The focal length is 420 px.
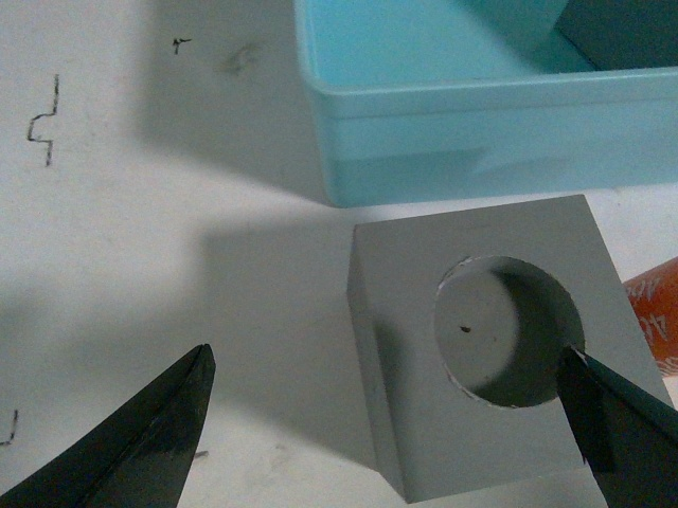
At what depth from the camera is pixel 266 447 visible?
0.196m

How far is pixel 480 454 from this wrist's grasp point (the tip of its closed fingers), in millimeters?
52

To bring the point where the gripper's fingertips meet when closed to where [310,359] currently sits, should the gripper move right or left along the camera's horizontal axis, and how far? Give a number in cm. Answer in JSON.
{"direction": "left", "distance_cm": 2.3}

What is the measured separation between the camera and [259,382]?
207 millimetres

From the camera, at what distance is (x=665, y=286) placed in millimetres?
159

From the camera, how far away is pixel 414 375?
0.130 metres

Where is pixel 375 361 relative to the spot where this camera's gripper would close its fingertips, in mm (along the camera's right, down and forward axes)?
(3, 12, 38)

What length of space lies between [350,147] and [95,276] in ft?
0.507

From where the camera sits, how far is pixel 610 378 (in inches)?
3.38

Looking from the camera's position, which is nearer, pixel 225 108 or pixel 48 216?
pixel 48 216

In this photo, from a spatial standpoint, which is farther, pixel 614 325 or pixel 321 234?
pixel 321 234

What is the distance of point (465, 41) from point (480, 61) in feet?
0.066

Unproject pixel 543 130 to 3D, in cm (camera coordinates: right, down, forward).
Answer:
(8.6, -5.4, 17.6)

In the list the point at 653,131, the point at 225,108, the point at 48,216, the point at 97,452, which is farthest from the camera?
the point at 225,108

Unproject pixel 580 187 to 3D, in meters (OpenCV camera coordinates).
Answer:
(0.139, -0.042, 0.242)

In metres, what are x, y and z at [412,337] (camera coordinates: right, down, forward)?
(0.023, 0.024, 0.134)

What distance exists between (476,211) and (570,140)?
0.236 feet

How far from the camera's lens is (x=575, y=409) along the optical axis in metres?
0.093

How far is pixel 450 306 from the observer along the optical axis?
0.150 m

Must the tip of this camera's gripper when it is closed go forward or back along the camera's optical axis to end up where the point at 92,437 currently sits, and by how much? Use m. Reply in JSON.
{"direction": "back", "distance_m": 0.033}

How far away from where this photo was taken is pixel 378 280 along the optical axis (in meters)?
0.141

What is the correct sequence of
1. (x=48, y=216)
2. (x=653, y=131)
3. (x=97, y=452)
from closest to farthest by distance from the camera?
1. (x=97, y=452)
2. (x=653, y=131)
3. (x=48, y=216)

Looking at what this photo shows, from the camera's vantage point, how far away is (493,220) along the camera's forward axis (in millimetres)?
150

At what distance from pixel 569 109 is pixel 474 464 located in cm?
13.4

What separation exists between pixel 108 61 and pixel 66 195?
102mm

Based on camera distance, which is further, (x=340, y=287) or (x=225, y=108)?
(x=225, y=108)

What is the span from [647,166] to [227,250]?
23.0cm
